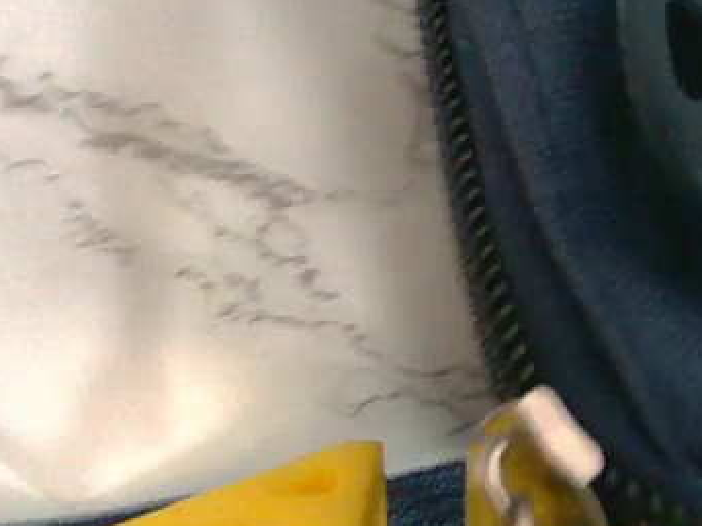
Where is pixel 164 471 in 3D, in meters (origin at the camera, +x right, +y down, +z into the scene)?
(-0.027, 0.031, 0.123)

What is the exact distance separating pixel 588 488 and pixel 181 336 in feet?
0.25

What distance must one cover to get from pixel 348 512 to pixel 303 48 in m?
0.08

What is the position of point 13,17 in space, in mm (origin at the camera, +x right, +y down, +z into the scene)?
(-48, -35, 117)

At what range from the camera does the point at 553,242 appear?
0.226 feet

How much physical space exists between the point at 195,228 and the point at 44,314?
2.4 cm

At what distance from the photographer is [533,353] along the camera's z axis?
2.61 inches

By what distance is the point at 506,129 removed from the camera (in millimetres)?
73

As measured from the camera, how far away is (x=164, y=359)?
0.12 m

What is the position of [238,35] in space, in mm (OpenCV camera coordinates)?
(-17, -35, 125)

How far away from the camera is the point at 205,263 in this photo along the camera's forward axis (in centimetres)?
12.4

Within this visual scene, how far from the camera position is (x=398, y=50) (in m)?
0.13

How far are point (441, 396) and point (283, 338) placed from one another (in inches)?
1.13

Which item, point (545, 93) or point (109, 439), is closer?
point (545, 93)

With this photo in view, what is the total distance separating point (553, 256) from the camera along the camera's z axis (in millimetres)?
69

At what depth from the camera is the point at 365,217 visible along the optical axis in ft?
0.43

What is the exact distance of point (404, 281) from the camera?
0.13 meters

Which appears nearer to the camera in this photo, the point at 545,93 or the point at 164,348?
the point at 545,93

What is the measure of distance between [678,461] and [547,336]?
0.01m

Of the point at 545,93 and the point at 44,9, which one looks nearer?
the point at 545,93
